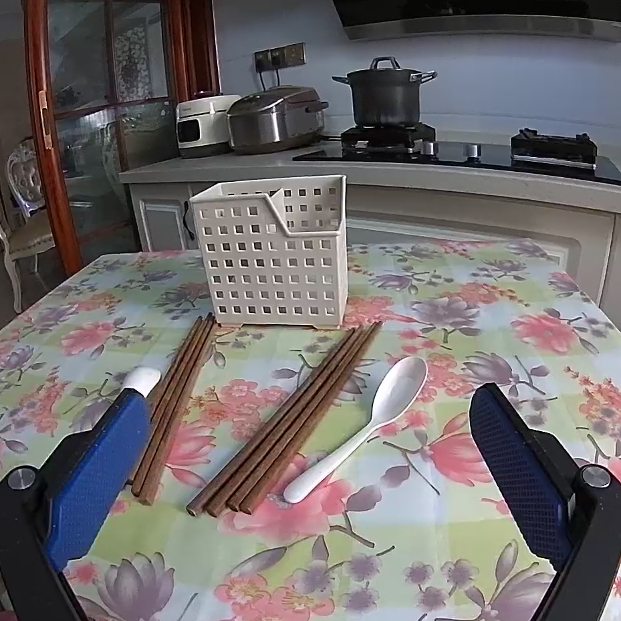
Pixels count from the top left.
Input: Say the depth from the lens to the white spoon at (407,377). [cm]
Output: 32.3
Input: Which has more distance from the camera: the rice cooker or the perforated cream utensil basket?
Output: rice cooker
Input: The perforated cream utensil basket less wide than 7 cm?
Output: no
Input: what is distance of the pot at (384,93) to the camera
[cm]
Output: 98.8
